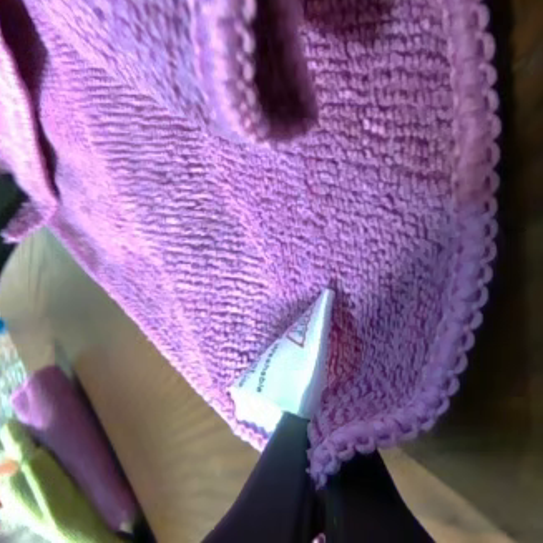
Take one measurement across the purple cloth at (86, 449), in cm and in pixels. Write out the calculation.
True size ≈ 12.3 cm
Opposite edges: (26, 379), (138, 510)
Size in the image = √((138 − 26)² + (510 − 379)²) = 172 px
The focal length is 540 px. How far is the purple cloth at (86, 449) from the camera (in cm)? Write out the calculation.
Depth = focal length × true size / size in the image = 540 × 12.3 / 172 = 38.6 cm
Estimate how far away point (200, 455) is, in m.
0.207
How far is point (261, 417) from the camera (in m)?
0.099
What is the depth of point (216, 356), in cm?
13.9
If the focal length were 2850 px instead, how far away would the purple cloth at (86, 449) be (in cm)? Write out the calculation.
Depth = focal length × true size / size in the image = 2850 × 12.3 / 172 = 203.8 cm
